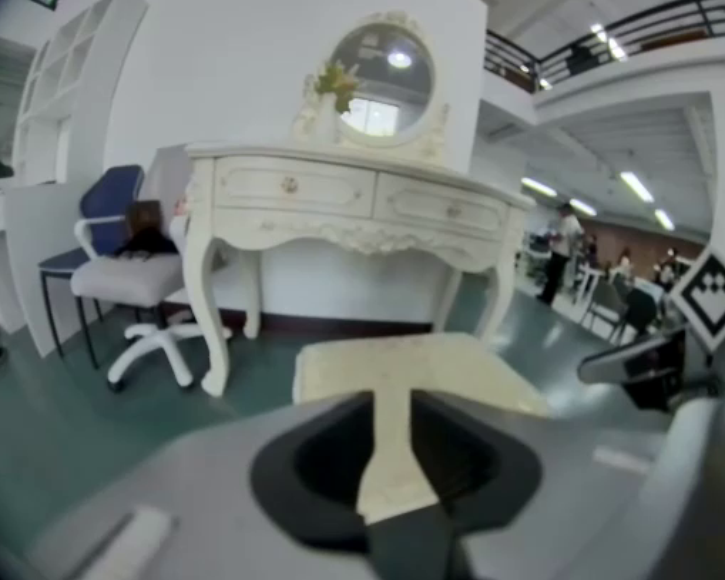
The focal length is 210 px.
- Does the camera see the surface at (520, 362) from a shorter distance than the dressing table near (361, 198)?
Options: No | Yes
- No
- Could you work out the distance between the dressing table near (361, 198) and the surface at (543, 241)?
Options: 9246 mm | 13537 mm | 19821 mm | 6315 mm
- 6315 mm
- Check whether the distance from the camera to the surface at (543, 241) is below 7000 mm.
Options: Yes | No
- Yes
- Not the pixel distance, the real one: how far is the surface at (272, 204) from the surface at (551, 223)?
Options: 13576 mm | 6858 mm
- 6858 mm
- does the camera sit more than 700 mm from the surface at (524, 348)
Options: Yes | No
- Yes
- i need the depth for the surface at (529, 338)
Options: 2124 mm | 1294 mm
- 1294 mm
